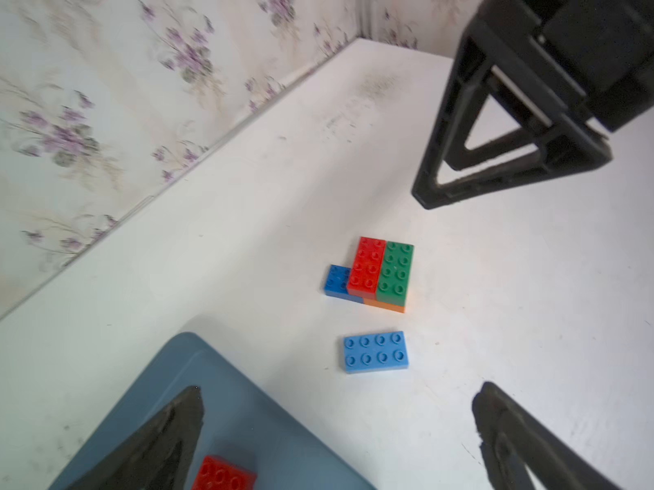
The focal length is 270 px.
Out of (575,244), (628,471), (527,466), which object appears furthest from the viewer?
(575,244)

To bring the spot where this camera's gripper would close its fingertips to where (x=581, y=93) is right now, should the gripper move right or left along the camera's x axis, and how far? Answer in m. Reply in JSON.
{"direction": "right", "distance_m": 0.078}

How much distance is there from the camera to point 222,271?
1.296 feet

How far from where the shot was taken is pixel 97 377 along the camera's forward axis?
0.354 m

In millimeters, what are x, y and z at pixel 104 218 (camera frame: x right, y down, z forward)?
(-391, -44, 509)

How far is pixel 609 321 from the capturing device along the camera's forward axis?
10.36 inches

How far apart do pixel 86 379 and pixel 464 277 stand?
474 mm

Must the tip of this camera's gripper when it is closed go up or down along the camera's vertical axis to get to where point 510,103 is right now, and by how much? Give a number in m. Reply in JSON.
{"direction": "up", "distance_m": 0.104}

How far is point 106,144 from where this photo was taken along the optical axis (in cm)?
46.8

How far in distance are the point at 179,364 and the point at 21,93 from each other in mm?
399

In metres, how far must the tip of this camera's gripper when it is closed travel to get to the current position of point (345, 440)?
0.210

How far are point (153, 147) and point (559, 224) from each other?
0.648 meters

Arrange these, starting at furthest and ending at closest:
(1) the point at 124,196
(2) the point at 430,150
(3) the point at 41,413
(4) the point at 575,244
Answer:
(1) the point at 124,196
(3) the point at 41,413
(4) the point at 575,244
(2) the point at 430,150

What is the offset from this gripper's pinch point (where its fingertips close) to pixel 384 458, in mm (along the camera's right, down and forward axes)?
(47, 133, 154)

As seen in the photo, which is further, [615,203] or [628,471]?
[615,203]

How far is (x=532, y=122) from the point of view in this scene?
0.104 m

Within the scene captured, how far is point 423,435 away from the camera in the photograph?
0.252m

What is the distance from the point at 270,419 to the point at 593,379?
311mm

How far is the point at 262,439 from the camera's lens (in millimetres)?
279

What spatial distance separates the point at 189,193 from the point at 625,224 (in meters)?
0.627

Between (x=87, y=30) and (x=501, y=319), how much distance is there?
0.642 meters

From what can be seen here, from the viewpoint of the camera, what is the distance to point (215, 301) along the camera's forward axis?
373 mm

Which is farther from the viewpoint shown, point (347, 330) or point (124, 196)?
point (124, 196)

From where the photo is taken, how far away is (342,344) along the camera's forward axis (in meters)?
0.310

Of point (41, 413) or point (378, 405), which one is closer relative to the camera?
point (378, 405)

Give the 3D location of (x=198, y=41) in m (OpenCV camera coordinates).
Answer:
(-0.227, -0.341, 0.499)

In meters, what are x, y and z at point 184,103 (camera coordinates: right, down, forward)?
(-0.263, -0.248, 0.524)
